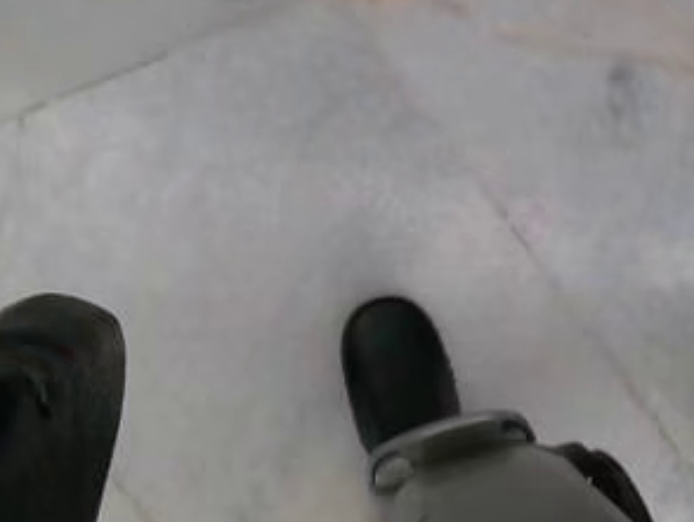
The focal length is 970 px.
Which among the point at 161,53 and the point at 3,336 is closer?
the point at 3,336

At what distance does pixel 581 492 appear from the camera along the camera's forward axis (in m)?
0.236

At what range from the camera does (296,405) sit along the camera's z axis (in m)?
0.647

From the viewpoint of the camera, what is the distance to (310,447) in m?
0.647

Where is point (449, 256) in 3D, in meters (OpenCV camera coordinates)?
(0.069, -0.003, 0.647)

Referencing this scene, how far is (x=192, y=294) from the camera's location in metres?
0.645

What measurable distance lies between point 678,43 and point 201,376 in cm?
39.1

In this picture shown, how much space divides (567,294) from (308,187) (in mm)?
189

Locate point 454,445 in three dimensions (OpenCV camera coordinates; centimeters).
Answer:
(3.7, 6.3, 32.9)

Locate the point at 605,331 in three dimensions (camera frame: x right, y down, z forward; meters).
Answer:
(0.175, 0.048, 0.649)

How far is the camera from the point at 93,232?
642 millimetres

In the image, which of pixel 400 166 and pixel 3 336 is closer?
pixel 3 336

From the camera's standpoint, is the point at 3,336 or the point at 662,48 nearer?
the point at 3,336

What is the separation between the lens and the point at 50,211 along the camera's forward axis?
2.105 ft

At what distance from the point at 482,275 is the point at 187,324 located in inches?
7.89

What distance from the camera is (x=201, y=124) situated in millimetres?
641

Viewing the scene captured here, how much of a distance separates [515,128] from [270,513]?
30.6 centimetres

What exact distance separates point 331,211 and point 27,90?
216 millimetres

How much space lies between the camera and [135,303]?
2.113ft

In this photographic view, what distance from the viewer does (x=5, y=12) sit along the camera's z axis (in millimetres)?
637

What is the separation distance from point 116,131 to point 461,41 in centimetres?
23.6
